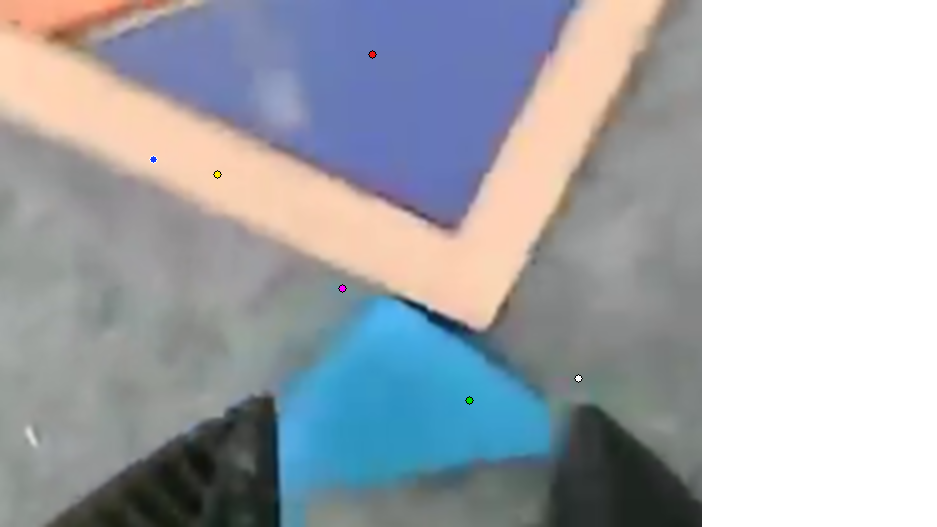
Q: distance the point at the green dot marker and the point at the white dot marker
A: 20 mm
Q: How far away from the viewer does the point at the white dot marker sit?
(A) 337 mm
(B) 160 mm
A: B
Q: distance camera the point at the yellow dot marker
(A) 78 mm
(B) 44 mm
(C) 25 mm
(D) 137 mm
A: D
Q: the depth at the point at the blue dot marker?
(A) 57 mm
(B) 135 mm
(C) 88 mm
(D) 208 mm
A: B
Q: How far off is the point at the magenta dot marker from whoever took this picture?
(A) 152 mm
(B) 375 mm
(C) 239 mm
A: A
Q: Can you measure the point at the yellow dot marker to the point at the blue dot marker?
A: 8 mm
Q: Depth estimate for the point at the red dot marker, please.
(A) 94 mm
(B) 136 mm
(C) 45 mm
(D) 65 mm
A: B
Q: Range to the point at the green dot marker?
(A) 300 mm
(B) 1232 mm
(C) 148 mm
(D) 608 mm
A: C
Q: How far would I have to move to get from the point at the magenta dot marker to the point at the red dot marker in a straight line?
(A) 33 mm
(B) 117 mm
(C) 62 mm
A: A
